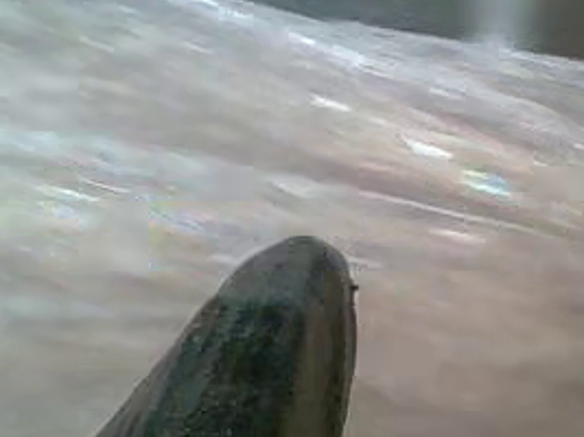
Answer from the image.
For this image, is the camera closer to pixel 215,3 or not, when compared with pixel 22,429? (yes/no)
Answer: No
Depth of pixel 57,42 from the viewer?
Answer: 17.5cm
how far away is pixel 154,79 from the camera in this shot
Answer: 16.5cm
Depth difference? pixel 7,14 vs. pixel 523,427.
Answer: 8.3cm
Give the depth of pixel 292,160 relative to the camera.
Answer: 14.7cm
